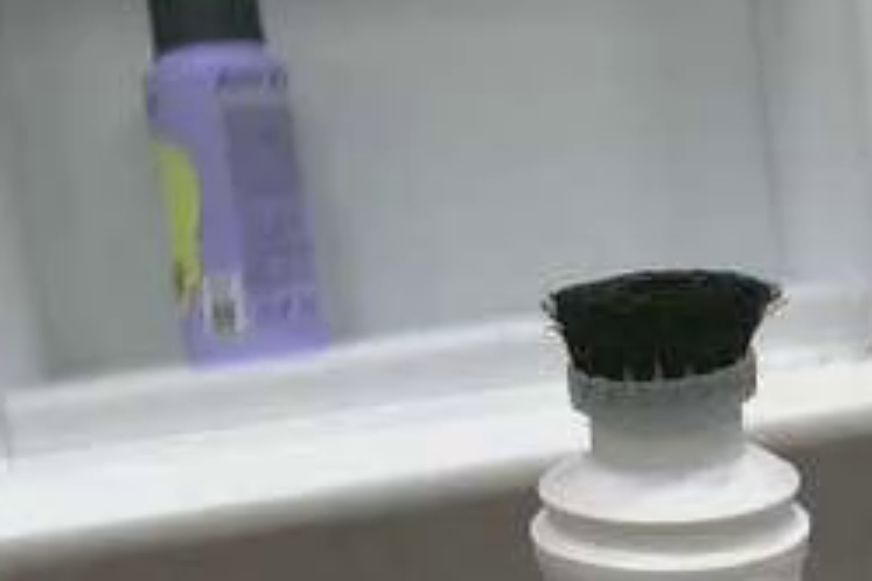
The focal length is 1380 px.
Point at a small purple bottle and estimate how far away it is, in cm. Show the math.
Pixel: (218, 96)
Endpoints: (161, 168), (292, 147)
Size in the image = sqrt((292 - 161)^2 + (168 - 147)^2) = 133 px
Real size: about 4.0 cm
Distance from the camera = focal length * real size / size in the image = 1380 * 4.0 / 133 = 41.5 cm
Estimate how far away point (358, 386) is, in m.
0.415
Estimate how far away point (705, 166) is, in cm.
51.2
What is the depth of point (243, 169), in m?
0.418
